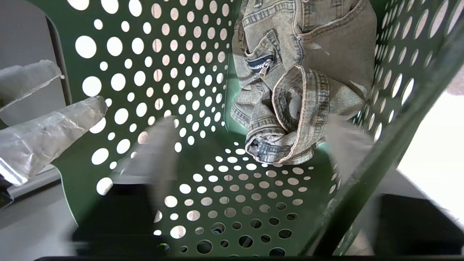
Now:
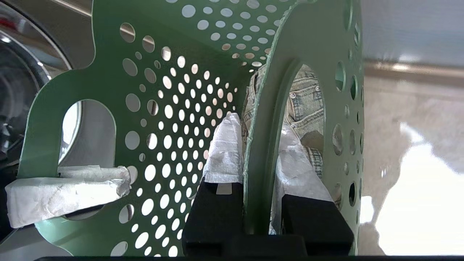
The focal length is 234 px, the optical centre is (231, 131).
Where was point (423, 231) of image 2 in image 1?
[429, 181]
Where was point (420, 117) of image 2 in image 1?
out of view
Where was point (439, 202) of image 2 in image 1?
[459, 139]
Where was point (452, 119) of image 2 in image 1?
out of view
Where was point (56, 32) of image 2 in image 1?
out of view
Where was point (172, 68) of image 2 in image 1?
out of view
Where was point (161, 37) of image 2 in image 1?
out of view
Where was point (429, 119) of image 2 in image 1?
out of view
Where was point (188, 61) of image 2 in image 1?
out of view
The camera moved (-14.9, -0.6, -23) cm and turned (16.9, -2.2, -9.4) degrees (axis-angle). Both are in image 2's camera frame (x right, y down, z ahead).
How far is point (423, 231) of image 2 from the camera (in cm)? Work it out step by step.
In image 1: (429, 181)
Lens distortion: too large to triangulate
Depth by eye ≈ 52.6 cm
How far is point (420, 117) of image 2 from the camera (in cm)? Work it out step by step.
In image 1: out of view, so can't triangulate
Depth by eye ≈ 53.8 cm
